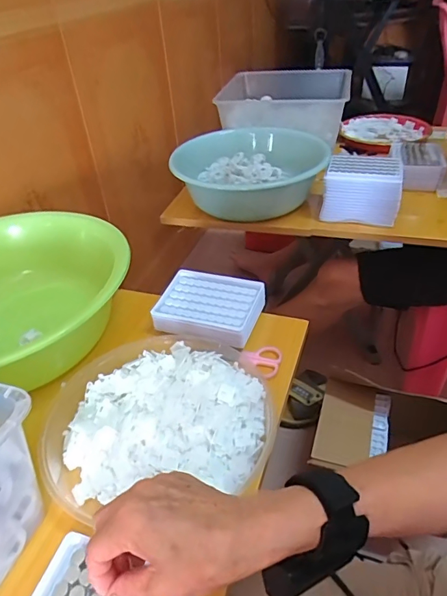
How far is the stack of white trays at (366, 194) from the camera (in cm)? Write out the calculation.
Opposite edges: (323, 190), (402, 190)
Actual span ≈ 14.0 cm
Span in pixels = 402 - 323 = 79 px
Focal length ≈ 440 px
Depth = focal length * actual span / span in pixels = 440 * 14.0 / 79 = 78.0 cm
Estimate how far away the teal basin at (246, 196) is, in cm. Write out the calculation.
Opposite edges: (168, 167), (331, 155)
Actual span ≈ 31.6 cm
Span in pixels = sqrt((331 - 168)^2 + (167 - 155)^2) = 163 px
Depth = focal length * actual span / span in pixels = 440 * 31.6 / 163 = 85.3 cm
